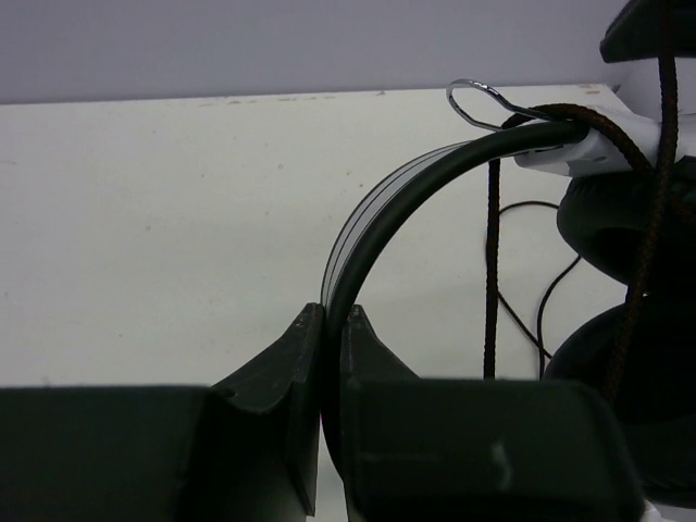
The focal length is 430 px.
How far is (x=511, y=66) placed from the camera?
0.711 m

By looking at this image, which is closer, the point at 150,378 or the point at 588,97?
the point at 150,378

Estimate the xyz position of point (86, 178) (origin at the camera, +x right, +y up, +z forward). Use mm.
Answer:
(-317, 105, 504)

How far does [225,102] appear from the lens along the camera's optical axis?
618 millimetres

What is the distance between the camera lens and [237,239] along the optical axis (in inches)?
18.90

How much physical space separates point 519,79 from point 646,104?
0.809 feet

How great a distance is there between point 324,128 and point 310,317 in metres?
0.525

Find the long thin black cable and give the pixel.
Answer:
(493, 250)

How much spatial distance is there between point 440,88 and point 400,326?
460 millimetres

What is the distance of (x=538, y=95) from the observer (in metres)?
0.735

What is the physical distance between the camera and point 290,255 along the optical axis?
477 mm

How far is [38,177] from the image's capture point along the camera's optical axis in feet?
1.627

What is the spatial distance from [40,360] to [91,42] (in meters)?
0.400

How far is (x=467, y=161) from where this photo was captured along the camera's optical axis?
124 millimetres

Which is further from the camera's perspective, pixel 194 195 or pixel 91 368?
pixel 194 195

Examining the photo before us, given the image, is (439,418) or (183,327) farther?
(183,327)

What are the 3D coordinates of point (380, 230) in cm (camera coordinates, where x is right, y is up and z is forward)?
(0.8, 1.0, 12.1)

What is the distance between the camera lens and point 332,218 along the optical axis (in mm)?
515
